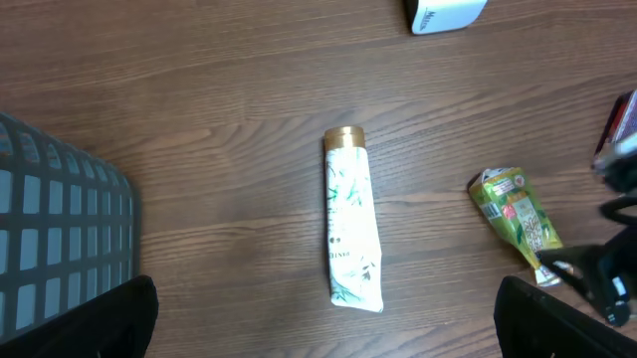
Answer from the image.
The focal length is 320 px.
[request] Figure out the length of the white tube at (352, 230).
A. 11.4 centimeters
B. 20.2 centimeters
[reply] B
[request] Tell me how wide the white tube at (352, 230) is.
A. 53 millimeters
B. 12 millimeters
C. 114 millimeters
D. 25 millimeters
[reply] A
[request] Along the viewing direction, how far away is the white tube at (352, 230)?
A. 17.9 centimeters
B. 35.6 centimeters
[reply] B
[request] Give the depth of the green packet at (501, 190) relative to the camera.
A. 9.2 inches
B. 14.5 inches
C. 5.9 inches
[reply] B
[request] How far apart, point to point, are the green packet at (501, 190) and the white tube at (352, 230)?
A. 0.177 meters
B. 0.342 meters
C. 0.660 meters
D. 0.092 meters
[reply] A
